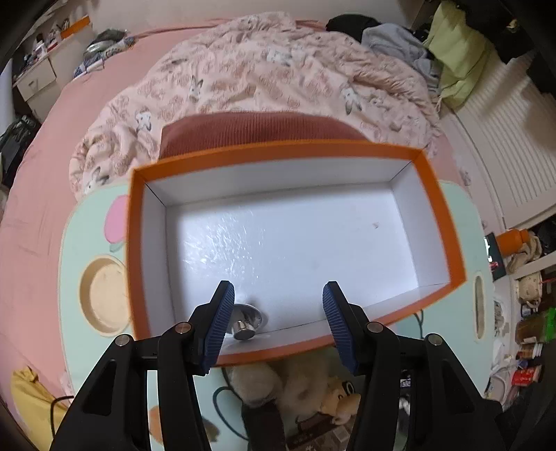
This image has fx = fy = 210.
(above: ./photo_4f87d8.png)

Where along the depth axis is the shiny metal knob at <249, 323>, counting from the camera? I'd say 0.151 m.
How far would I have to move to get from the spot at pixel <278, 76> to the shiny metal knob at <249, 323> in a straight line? About 0.466 m apart.
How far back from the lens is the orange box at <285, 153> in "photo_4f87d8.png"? Approximately 0.147 m.
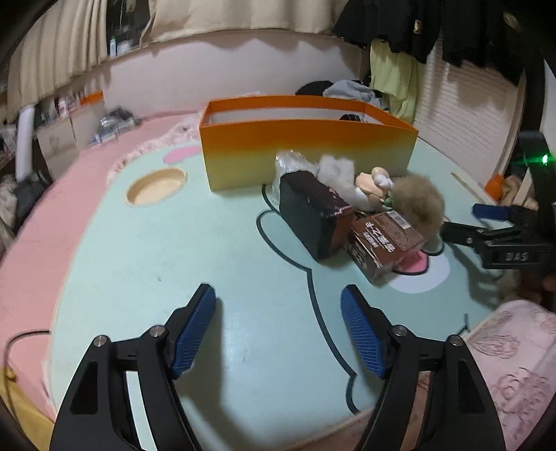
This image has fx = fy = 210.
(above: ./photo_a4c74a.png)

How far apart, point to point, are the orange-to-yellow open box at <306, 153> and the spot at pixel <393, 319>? Around 0.159 m.
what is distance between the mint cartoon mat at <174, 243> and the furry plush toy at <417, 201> Estimated: 0.191 m.
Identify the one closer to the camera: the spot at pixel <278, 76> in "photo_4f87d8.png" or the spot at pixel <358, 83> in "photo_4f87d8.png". The spot at pixel <278, 76> in "photo_4f87d8.png", it seems.
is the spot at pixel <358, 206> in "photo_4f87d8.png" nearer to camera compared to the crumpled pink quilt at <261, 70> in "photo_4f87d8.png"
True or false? true
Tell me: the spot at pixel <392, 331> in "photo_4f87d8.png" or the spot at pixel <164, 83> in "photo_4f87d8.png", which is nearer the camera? That's the spot at pixel <392, 331> in "photo_4f87d8.png".
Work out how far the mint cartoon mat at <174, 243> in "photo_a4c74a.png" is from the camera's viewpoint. Maybe 0.155 m.
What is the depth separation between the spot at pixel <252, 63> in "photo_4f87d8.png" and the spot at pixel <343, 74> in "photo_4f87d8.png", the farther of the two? By about 0.179 m.
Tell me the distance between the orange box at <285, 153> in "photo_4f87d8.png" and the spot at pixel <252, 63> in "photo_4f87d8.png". Somewhere around 0.381 m.
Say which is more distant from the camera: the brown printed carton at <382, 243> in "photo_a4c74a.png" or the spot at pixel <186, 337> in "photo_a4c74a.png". The brown printed carton at <382, 243> in "photo_a4c74a.png" is the farther one.
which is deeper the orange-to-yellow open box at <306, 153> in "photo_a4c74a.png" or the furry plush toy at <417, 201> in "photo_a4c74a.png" Probably the orange-to-yellow open box.
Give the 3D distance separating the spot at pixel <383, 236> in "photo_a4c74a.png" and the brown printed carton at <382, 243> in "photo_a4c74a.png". About 0.007 m, straight-line.
